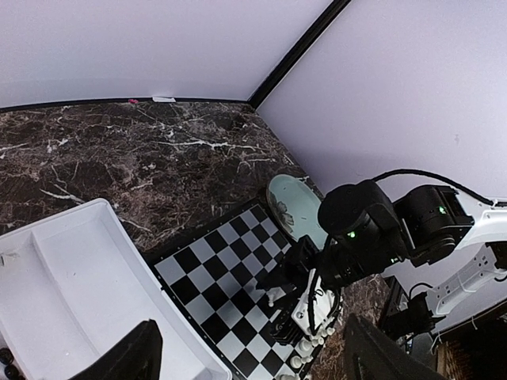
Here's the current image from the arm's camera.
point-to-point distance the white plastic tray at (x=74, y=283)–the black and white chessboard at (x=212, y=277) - 18.7 centimetres
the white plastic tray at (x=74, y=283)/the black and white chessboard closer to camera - The white plastic tray
